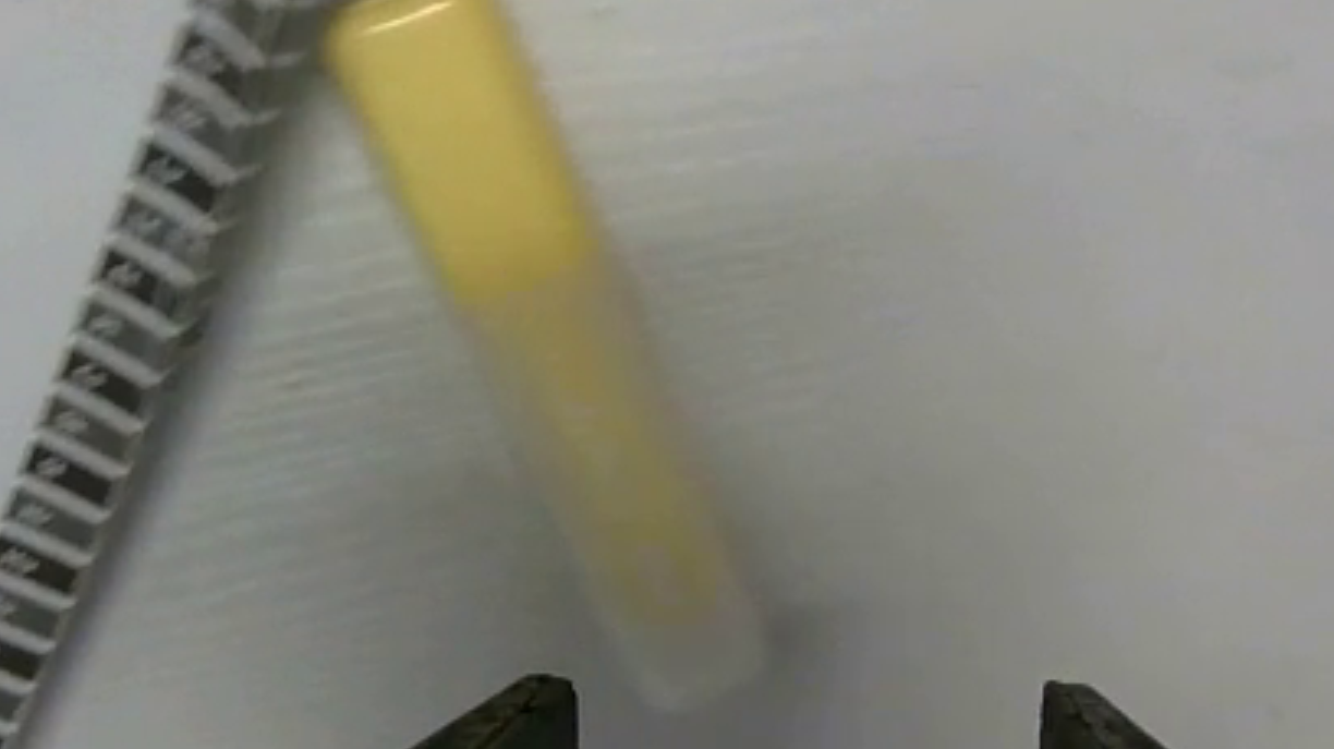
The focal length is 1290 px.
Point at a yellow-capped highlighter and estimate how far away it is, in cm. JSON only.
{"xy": [426, 60], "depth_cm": 16.7}
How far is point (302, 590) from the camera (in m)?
0.20
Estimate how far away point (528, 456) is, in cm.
20.4
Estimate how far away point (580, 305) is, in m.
0.19
